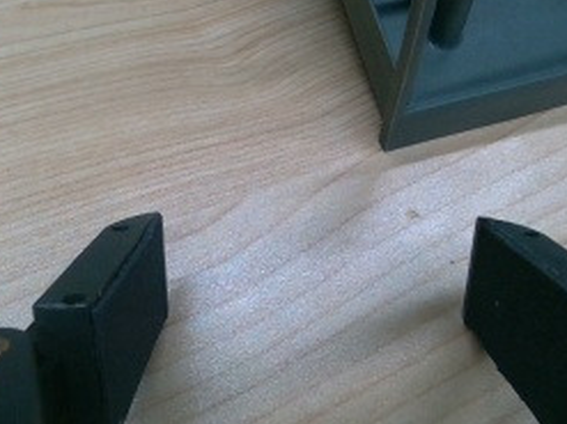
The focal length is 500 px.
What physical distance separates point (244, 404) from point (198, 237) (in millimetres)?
38

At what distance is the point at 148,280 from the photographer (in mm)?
81

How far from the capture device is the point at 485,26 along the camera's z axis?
126mm

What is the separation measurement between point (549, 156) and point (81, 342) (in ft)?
0.393

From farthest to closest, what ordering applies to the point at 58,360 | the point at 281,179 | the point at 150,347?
the point at 281,179 → the point at 150,347 → the point at 58,360

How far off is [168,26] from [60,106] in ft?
0.135

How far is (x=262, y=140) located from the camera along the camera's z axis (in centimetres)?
12.8

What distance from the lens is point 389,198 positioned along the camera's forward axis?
121 millimetres

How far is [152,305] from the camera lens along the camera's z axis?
8.4 cm

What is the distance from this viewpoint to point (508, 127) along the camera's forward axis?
0.439 ft

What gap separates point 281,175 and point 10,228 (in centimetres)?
6.5

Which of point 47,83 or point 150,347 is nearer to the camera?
point 150,347

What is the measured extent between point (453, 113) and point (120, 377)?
9.8 cm

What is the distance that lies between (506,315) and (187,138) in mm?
85

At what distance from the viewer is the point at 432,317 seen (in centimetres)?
10.6

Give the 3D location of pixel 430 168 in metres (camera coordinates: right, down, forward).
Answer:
(0.037, -0.011, 0.126)

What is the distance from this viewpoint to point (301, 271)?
4.35 inches

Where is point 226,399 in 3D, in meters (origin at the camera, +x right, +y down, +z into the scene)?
(-0.011, 0.037, 0.096)

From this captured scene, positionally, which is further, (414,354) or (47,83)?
(47,83)

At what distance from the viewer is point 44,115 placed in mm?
130

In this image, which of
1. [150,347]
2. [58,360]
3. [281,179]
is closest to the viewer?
[58,360]

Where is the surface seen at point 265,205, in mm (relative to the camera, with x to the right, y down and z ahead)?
(-4, -2, 119)
